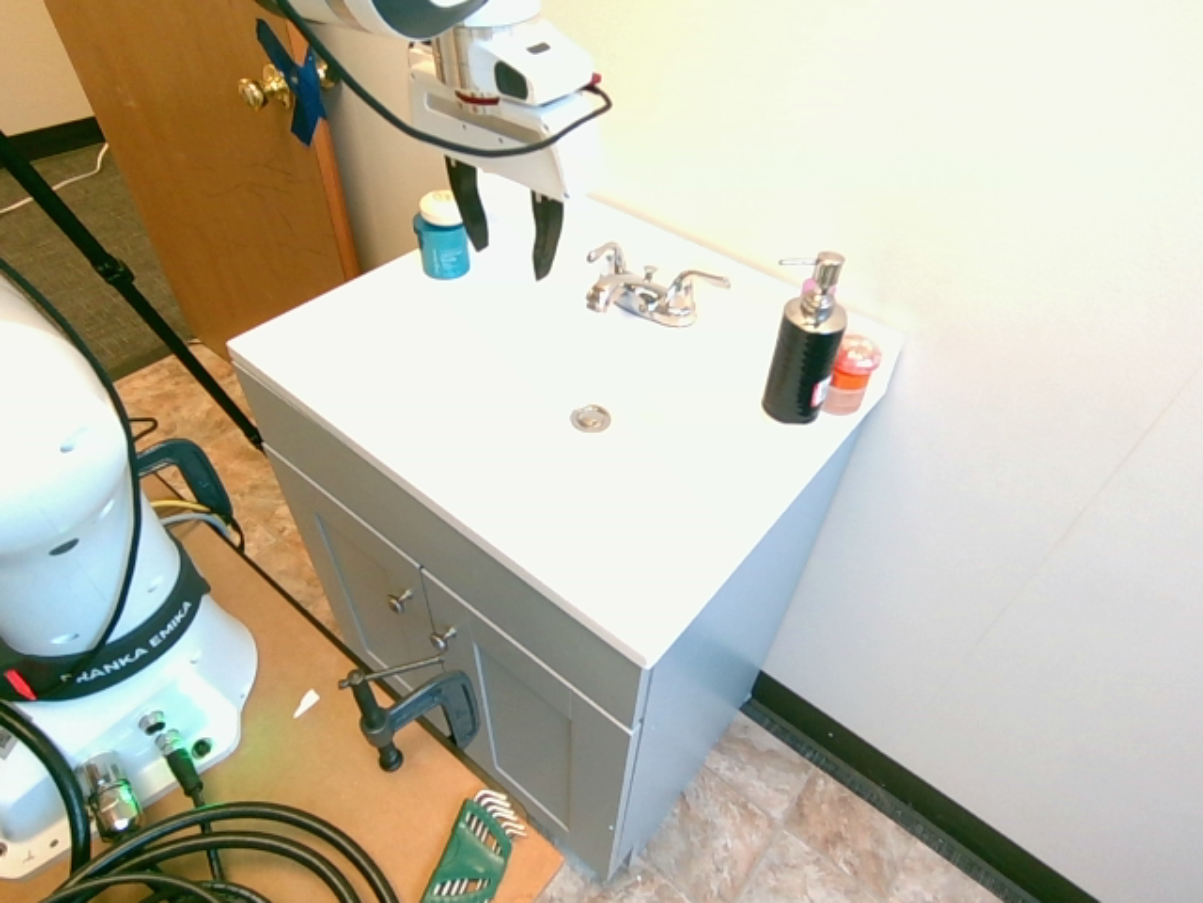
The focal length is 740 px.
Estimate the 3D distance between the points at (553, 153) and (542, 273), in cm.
12.8
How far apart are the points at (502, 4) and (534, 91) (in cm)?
6.4
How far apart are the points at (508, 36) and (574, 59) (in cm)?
5.1
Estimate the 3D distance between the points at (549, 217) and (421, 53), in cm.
17.8
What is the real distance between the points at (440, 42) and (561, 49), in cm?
9.1
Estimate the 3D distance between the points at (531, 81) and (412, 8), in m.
0.10
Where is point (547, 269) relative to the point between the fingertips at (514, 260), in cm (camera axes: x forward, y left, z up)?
-3.1, -3.5, -1.7
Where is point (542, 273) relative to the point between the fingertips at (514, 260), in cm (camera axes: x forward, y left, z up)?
-3.5, -3.0, -2.1
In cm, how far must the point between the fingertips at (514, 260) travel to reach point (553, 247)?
6.2
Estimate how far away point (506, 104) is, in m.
0.57
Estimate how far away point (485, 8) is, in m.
0.53
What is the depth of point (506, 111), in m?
0.59
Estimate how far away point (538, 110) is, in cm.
55.5
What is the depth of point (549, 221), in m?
0.65
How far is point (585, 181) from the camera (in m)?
0.60
